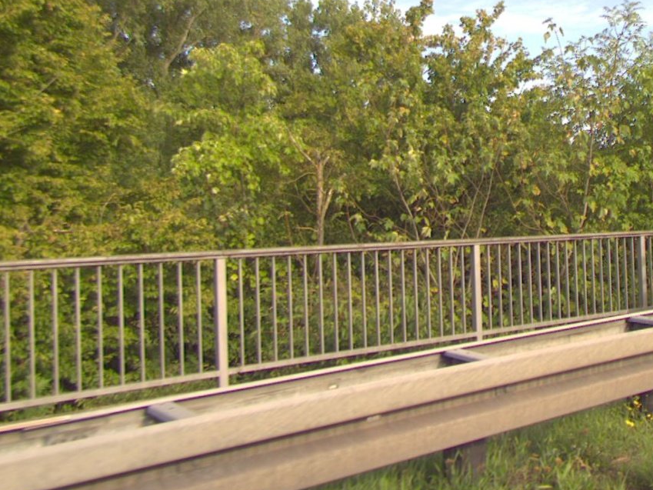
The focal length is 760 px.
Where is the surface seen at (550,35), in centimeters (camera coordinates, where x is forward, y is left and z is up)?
(849, -260, 234)

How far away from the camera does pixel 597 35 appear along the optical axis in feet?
29.9

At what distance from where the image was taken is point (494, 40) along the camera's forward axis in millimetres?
12867

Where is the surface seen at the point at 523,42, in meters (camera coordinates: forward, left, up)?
(12.32, -3.30, 3.26)

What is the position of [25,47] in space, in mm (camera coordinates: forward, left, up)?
(11651, 4263, 2768)

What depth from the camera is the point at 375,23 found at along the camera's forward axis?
45.0ft

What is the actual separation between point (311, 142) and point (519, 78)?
412 centimetres

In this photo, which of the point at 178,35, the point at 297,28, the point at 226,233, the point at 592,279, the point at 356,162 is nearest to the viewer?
the point at 592,279

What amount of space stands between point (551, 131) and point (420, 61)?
11.1ft

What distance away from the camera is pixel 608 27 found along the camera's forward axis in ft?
30.6

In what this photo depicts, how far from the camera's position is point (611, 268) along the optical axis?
885cm

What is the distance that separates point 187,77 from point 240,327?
438 centimetres

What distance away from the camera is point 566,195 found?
1036cm

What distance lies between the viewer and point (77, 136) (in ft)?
50.2

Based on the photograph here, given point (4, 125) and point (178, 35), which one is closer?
point (4, 125)

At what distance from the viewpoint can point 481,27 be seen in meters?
14.0

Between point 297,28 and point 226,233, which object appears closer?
point 226,233

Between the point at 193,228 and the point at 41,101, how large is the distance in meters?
2.87

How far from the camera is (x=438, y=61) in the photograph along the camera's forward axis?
13818 mm

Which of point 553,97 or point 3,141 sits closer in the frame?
point 553,97

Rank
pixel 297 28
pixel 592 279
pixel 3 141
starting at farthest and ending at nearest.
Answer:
pixel 297 28
pixel 3 141
pixel 592 279

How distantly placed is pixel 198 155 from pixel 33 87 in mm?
2594

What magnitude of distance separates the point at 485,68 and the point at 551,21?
172 inches
